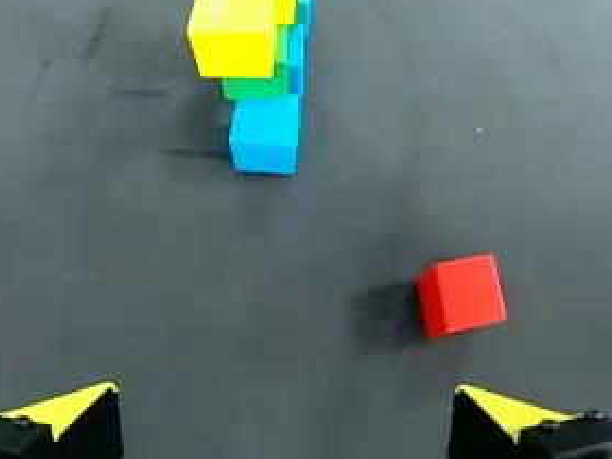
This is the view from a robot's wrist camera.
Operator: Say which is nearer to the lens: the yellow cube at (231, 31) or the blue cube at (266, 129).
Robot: yellow cube
